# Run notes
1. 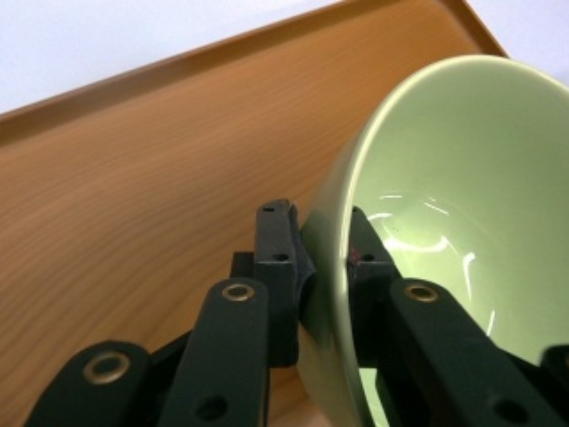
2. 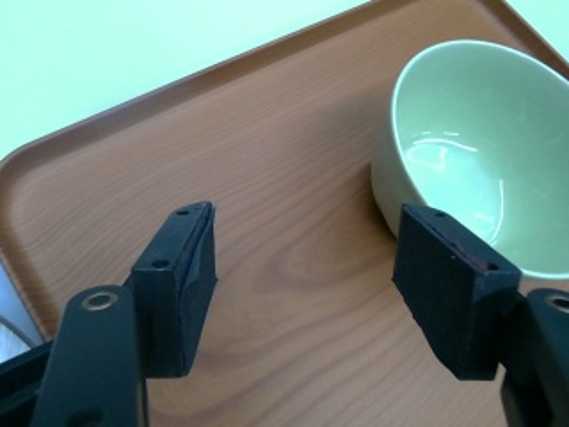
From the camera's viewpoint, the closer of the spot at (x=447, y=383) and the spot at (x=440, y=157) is the spot at (x=447, y=383).
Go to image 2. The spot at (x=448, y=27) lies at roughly 30 centimeters from the camera.
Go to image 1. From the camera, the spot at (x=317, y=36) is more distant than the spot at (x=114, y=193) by 8 centimeters.
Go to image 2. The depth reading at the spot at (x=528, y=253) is 20 centimeters.
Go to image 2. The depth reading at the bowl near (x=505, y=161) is 23 centimeters.
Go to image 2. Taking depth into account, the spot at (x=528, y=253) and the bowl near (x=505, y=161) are 6 centimeters apart.
